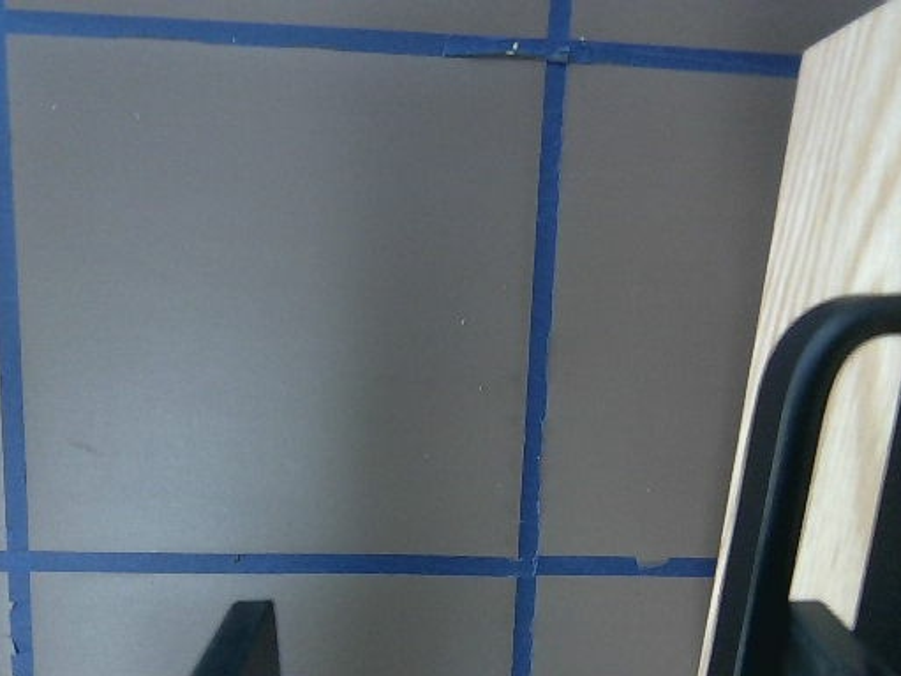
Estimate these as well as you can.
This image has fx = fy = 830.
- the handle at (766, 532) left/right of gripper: Right.
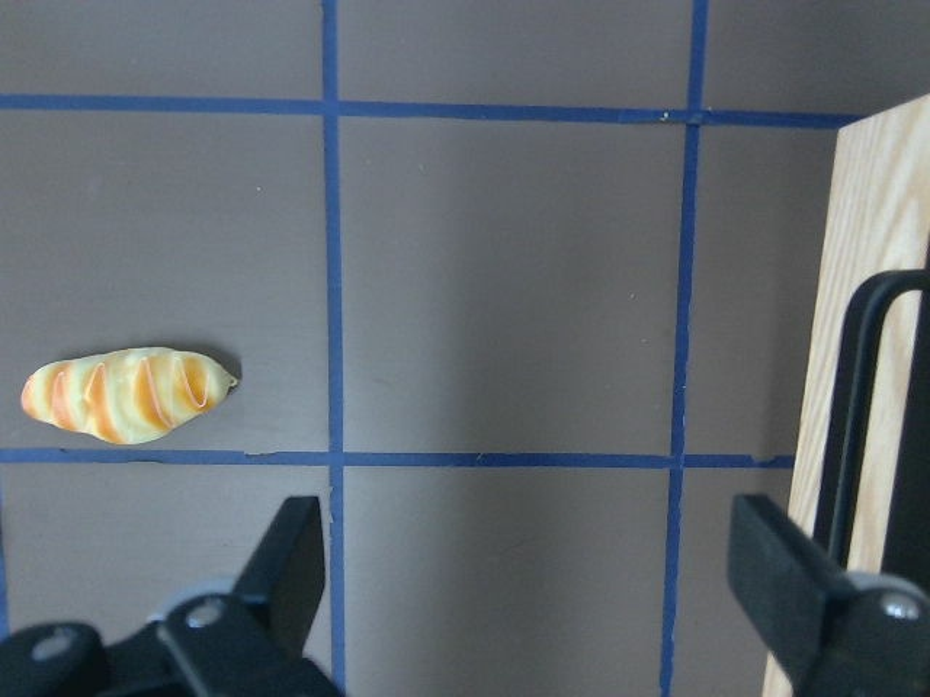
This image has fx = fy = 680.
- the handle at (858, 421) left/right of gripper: Right.
